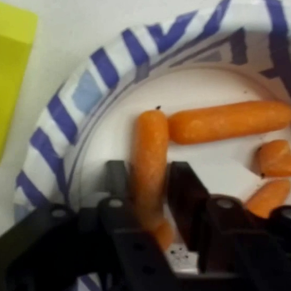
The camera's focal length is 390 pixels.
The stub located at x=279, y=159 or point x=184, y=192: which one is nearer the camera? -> Point x=184, y=192.
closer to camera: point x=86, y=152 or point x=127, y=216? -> Point x=127, y=216.
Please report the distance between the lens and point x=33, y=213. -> 0.116 m.
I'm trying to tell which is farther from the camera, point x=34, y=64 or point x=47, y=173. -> Point x=34, y=64.
